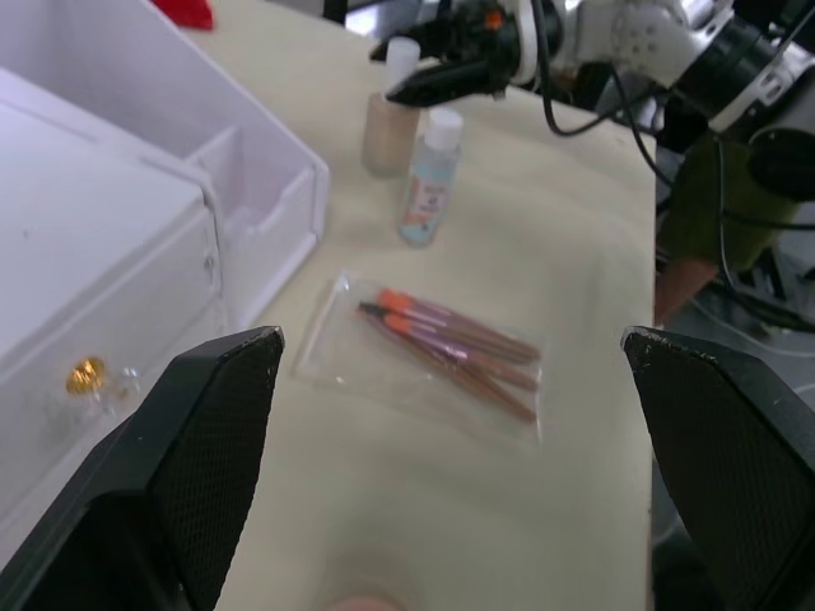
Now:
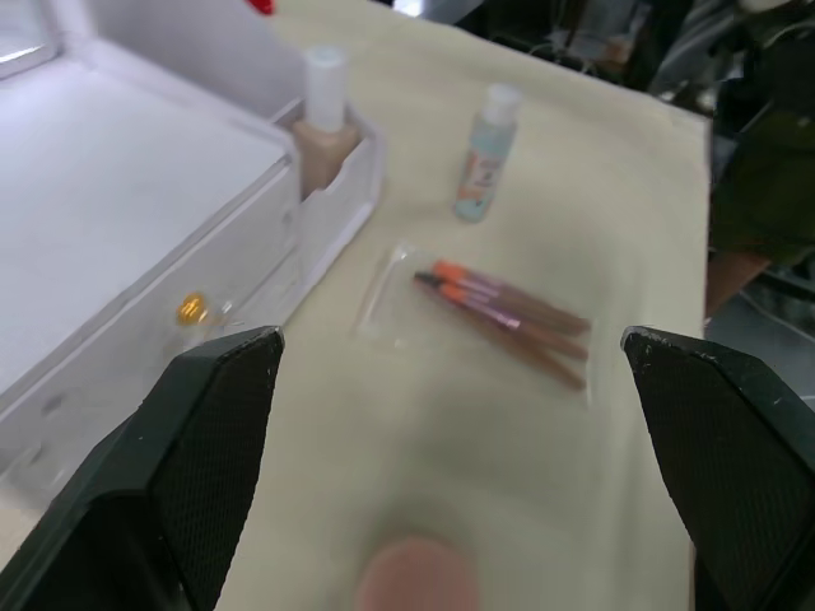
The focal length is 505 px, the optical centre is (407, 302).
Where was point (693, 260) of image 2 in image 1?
[641, 280]
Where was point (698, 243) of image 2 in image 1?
[645, 263]
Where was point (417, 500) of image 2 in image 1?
[359, 553]
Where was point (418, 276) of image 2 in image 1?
[362, 307]
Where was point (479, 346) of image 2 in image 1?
[426, 380]
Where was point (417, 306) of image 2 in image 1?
[361, 339]
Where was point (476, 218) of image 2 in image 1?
[423, 242]
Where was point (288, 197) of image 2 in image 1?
[209, 241]
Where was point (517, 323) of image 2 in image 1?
[465, 355]
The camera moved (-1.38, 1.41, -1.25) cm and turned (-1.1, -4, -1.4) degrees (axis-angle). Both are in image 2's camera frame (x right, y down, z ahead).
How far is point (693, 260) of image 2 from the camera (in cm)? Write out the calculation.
In image 1: (641, 280)
Lens distortion: small
Corrected for the turn = (641, 280) rotated by (1.1, 4, 1.4) degrees = (686, 276)
Disparity in y = 276 - 260 = 16 px
Pixels from centre = 276 - 302 = -26 px
Depth = (focal length × move down - pixels from centre × move ahead) / disparity = (505 × 1.41 - (-26) × (-1.25)) / 16 = (712.05 - 32.5) / 16 = 679.55 / 16 = 42.5 cm
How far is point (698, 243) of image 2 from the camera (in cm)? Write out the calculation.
In image 1: (645, 263)
Lens distortion: small
Corrected for the turn = (645, 263) rotated by (1.1, 4, 1.4) degrees = (691, 258)
Disparity in y = 258 - 243 = 15 px
Pixels from centre = 258 - 302 = -44 px
Depth = (focal length × move down - pixels from centre × move ahead) / disparity = (505 × 1.41 - (-44) × (-1.25)) / 15 = (712.05 - 55) / 15 = 657.05 / 15 = 43.8 cm
